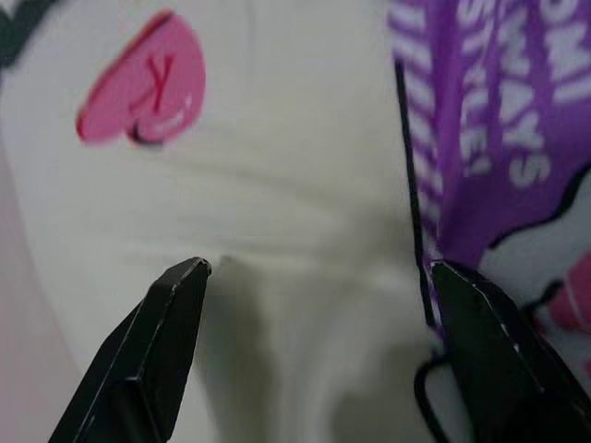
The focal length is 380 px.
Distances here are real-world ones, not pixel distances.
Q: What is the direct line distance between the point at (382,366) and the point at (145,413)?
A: About 65 millimeters.
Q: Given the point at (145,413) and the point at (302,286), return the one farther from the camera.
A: The point at (302,286).
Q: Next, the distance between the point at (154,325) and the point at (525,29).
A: About 120 millimeters.
